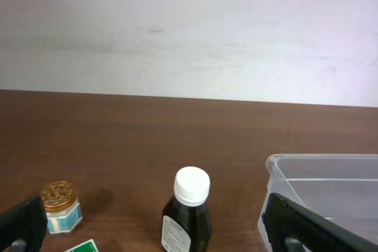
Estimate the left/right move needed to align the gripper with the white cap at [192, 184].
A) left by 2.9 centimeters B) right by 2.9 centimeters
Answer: B)
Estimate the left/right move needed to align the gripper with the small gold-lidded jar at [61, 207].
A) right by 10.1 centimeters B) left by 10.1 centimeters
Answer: B)
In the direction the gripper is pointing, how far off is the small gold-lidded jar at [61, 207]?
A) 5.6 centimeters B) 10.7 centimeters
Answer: B)
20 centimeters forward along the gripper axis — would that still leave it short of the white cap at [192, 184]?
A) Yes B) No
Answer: B)
